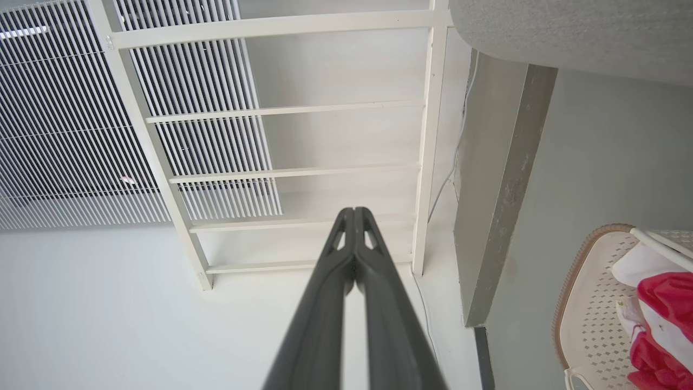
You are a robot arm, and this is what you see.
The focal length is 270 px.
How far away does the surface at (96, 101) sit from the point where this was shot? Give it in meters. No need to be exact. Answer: 0.85 m
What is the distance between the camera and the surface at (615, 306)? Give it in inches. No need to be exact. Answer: 16 in
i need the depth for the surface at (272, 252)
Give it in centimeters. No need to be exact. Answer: 107 cm
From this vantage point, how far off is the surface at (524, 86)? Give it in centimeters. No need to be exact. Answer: 60 cm
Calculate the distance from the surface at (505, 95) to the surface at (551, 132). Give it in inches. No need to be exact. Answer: 6 in
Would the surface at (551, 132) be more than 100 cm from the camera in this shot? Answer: no
